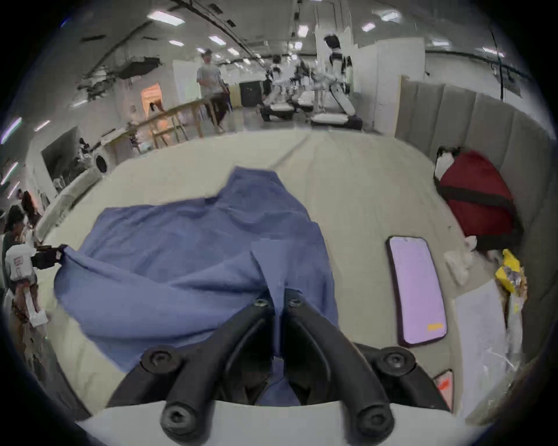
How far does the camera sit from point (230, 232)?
208mm

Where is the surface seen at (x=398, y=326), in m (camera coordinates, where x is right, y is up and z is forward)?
(0.139, -0.121, 0.134)

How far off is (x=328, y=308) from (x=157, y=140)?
3.629 meters

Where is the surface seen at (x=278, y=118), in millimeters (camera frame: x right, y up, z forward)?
(-11, 2205, 3017)

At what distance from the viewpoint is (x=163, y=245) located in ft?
0.653

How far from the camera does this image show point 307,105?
3604 mm

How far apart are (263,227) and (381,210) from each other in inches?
8.84

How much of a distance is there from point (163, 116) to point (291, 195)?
6.474ft

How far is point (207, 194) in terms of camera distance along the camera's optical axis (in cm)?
34.6

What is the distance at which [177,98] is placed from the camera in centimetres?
433.8

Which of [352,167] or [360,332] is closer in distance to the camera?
[360,332]

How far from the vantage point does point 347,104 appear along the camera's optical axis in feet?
5.564

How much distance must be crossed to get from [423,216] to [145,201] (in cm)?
68.2

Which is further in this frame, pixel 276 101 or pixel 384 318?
pixel 276 101

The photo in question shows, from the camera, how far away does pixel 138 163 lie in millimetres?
719

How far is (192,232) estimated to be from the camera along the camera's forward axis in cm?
21.4

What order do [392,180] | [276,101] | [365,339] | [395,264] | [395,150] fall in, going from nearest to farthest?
[365,339] < [395,264] < [392,180] < [395,150] < [276,101]

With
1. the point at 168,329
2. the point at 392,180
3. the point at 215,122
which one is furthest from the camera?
the point at 215,122

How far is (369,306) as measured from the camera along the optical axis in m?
0.159

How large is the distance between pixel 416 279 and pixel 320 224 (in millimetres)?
171

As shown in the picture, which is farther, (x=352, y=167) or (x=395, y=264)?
(x=352, y=167)

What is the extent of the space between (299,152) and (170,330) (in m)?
0.526

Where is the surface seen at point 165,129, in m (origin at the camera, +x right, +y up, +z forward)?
(-2.058, 1.687, 2.198)
